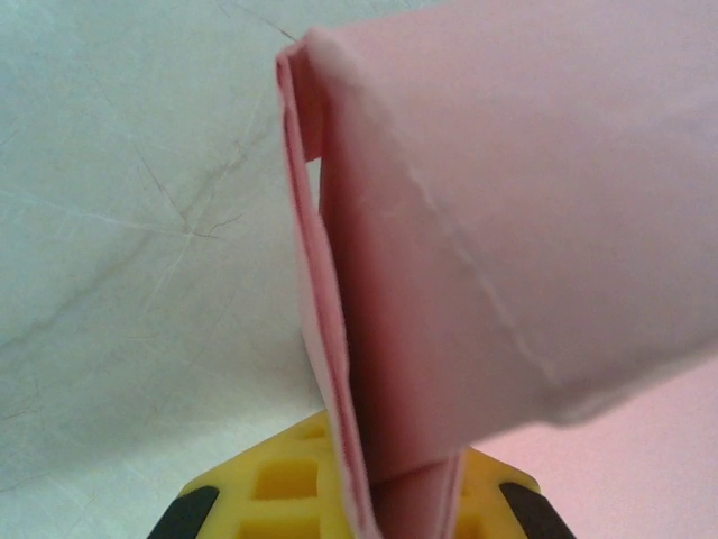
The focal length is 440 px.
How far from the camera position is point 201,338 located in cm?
12.2

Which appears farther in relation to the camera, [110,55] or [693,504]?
[693,504]

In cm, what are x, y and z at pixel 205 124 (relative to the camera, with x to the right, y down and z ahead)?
(-4.2, -4.2, 12.7)

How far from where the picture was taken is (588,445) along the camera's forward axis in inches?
6.57

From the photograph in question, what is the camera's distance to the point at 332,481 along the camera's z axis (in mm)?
65

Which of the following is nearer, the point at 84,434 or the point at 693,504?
the point at 84,434

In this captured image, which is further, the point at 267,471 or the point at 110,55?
the point at 110,55

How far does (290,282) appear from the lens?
0.433 feet

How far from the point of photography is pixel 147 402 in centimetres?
11.6

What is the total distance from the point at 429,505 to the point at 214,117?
114 mm

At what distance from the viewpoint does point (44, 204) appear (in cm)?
11.1

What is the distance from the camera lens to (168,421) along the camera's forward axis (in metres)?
0.118

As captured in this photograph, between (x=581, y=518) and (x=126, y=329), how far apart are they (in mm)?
172

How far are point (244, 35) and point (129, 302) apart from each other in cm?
8.5

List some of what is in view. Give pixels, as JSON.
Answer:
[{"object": "upright folded wall", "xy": [338, 338]}]

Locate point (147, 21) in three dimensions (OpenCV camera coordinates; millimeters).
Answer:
(-58, -70, 123)

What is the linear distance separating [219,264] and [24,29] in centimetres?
7.7

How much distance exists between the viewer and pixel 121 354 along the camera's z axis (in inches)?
4.52
